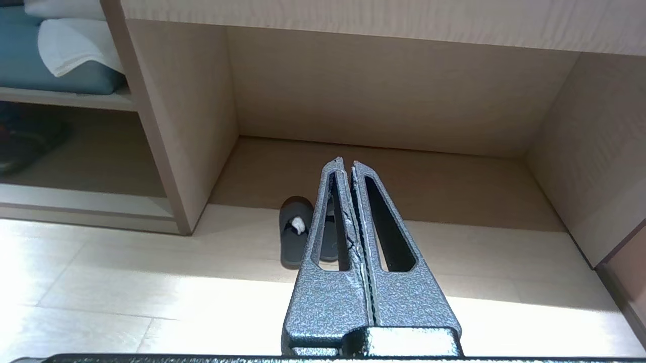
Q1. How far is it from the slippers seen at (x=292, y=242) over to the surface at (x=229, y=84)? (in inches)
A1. 23.8

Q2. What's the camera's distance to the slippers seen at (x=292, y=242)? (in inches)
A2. 36.5

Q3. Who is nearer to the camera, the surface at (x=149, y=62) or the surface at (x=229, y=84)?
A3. surface at (x=149, y=62)

